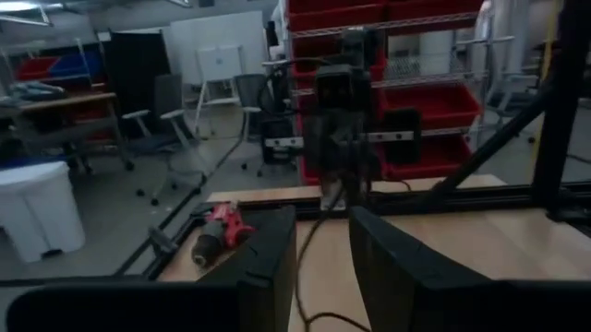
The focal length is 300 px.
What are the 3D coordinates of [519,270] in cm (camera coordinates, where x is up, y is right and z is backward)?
(-15.0, 32.6, -43.4)

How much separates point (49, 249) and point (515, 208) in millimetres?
2622

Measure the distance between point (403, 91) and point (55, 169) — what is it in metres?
2.339

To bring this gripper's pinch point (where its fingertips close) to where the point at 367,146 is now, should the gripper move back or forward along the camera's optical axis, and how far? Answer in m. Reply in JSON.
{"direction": "forward", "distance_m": 0.221}

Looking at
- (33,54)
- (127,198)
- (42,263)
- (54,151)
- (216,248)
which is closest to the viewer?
(216,248)

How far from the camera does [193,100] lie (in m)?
4.704

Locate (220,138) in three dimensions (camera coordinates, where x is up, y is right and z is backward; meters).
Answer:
(0.439, -1.143, -4.430)

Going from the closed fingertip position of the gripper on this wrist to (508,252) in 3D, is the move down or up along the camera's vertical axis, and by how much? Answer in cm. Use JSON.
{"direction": "down", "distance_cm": 11.5}

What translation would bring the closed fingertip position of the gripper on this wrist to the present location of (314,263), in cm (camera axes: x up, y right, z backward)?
(-14.1, 1.9, -39.3)

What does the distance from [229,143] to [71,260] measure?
2.643 metres

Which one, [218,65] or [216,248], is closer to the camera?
[216,248]

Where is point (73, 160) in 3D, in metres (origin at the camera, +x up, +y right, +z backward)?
(0.099, -2.645, -3.493)

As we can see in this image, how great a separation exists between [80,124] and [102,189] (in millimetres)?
791

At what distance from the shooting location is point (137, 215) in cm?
250.2

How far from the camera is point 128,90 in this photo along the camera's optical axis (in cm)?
354.8

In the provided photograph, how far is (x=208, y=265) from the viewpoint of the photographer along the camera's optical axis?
1.706 ft

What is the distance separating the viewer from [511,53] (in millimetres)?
3910

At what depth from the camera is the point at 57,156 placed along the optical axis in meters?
3.153

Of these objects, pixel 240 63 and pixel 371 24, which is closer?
pixel 371 24

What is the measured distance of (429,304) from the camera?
55 millimetres

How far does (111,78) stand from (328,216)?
12.601 ft

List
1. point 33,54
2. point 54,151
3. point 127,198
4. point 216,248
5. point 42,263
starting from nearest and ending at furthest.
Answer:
1. point 216,248
2. point 42,263
3. point 127,198
4. point 54,151
5. point 33,54

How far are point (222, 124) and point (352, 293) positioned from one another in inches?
173.08

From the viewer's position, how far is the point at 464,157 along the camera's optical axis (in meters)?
1.956

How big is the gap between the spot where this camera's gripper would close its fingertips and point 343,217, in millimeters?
539

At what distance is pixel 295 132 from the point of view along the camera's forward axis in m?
0.370
